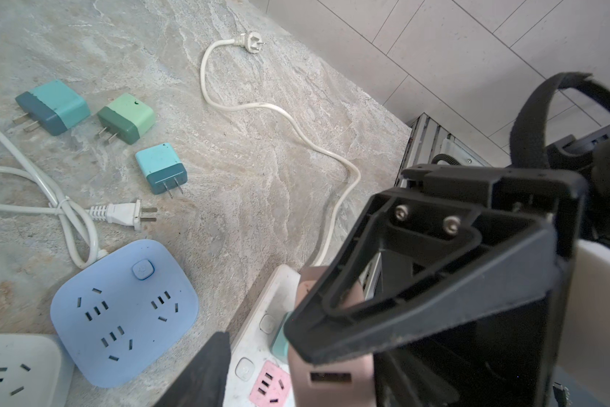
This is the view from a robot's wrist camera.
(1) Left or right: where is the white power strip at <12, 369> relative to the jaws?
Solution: Left
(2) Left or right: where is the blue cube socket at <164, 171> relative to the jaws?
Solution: Left
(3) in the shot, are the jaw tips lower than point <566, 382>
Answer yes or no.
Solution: No
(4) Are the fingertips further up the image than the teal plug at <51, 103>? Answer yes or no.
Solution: No
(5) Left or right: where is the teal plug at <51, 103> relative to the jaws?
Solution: Left
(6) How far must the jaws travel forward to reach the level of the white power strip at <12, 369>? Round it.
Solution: 2 in
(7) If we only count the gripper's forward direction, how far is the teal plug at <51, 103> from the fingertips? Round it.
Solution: 9 in
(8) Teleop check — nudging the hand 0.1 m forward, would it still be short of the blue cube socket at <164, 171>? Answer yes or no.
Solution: Yes
